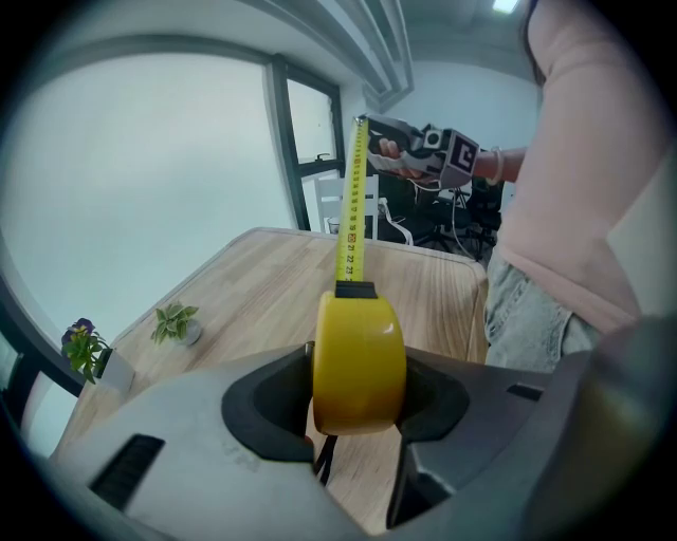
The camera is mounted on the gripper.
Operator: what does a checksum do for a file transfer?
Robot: It lets the receiver detect whether the data was corrupted along the way.
Operator: i need the depth for the spot at <205, 355>
(in inches)
Robot: Along the camera's viewing axis, the spot at <205, 355> is 7.6 inches out.
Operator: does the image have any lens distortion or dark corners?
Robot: Yes, it has strong fisheye distortion and the corners are black.
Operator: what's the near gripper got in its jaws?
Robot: A yellow tape measure
Operator: What is the distance between the camera and the yellow tape measure case at <359, 365> (inches)?
Robot: The depth of the yellow tape measure case at <359, 365> is 2.5 inches.
Operator: depth check: the spot at <331, 365> vs the spot at <450, 145>, which is farther
Robot: Comparing how far the spot at <331, 365> and the spot at <450, 145> are from the camera, the farther is the spot at <450, 145>.
Operator: distance the spot at <451, 318> and the yellow tape measure case at <359, 365>
(in inches)
Robot: The vector from the spot at <451, 318> to the yellow tape measure case at <359, 365> has a length of 9.2 inches.
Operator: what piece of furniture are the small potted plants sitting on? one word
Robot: Table
